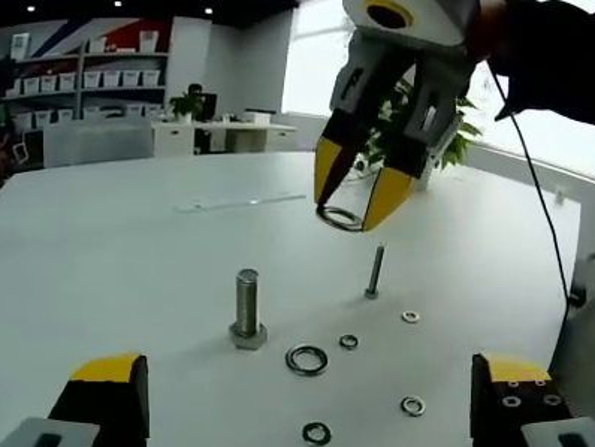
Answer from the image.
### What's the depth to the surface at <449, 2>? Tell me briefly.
I'd say 0.12 metres.

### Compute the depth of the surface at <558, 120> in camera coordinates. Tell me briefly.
I'd say 1.74 metres.

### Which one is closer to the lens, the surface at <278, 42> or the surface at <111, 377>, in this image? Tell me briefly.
It's the surface at <111, 377>.

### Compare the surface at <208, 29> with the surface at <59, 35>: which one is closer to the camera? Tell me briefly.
The surface at <59, 35> sits closer.

